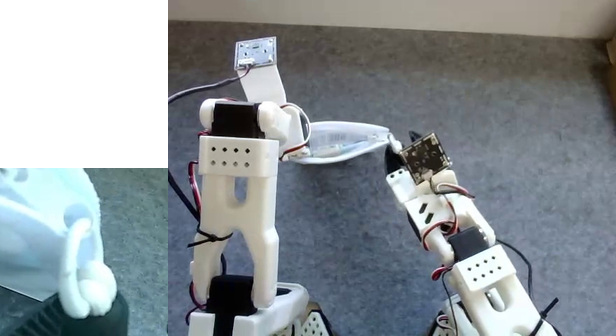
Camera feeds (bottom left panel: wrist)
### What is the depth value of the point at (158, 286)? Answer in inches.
11.5 inches.

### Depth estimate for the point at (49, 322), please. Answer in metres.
0.102 metres.

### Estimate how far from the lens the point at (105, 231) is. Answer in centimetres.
32.3 centimetres.

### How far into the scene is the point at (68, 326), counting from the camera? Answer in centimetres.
10.5 centimetres.

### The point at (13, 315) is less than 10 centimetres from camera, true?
No.

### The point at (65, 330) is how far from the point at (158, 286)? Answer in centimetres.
19.7 centimetres.

